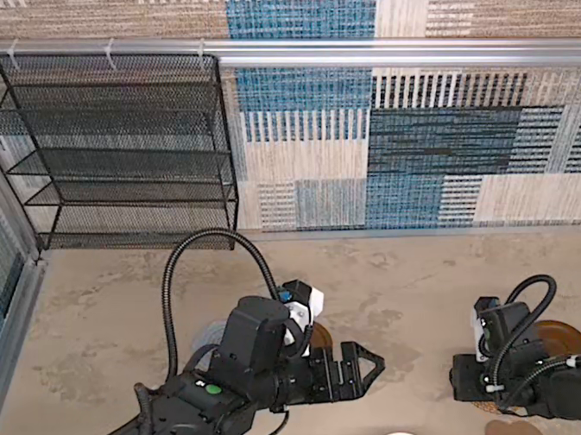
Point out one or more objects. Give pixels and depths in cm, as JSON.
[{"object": "black wire shelf rack", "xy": [102, 149], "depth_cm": 111.3}]
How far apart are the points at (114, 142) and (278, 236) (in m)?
0.34
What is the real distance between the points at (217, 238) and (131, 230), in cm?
57.0
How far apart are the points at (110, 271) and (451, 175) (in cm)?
63.4
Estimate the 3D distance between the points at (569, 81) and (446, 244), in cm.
34.6
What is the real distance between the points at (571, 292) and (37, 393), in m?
0.90
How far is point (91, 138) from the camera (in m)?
1.10
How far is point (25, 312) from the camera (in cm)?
114.8
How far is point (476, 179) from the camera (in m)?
1.19
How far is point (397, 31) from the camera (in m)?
0.96
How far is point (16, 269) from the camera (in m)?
1.24
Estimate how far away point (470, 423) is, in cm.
98.4
